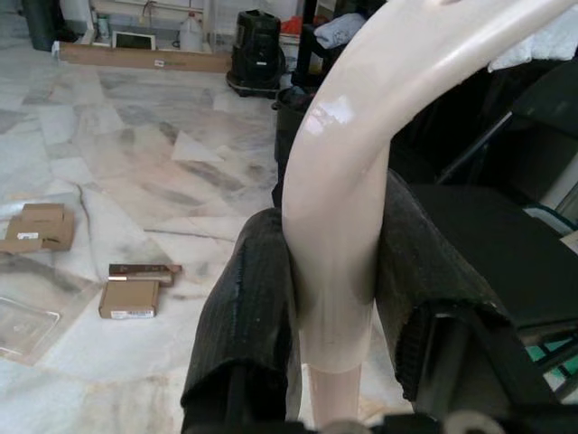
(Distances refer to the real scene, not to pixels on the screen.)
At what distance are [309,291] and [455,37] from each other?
0.221 ft

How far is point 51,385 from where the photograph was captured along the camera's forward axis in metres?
0.756

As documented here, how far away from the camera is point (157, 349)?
849 mm

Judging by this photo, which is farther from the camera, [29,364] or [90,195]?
[90,195]

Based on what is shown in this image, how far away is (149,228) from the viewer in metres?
1.141

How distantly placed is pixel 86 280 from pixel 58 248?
130mm

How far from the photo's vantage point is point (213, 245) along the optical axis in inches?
44.64

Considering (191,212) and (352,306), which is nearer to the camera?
(352,306)

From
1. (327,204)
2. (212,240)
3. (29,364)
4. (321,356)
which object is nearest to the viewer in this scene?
(327,204)

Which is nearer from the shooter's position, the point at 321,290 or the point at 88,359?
the point at 321,290

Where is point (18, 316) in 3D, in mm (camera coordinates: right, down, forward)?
(-629, 244, 852)

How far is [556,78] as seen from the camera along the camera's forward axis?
0.761 metres

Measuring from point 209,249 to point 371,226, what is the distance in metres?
1.083

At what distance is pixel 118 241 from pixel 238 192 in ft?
1.503

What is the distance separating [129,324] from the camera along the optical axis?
0.883 metres

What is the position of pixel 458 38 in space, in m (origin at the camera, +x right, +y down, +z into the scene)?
(0.040, -0.040, 0.084)

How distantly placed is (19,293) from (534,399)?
1.095m

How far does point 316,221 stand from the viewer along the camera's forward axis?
0.222ft

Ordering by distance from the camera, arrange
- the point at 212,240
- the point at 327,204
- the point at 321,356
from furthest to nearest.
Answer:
the point at 212,240
the point at 321,356
the point at 327,204

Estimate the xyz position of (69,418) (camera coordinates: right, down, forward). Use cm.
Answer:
(-43.0, 40.6, 71.8)

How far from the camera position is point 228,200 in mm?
1322

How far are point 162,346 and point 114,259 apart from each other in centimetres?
31.4

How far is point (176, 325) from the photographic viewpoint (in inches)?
35.48
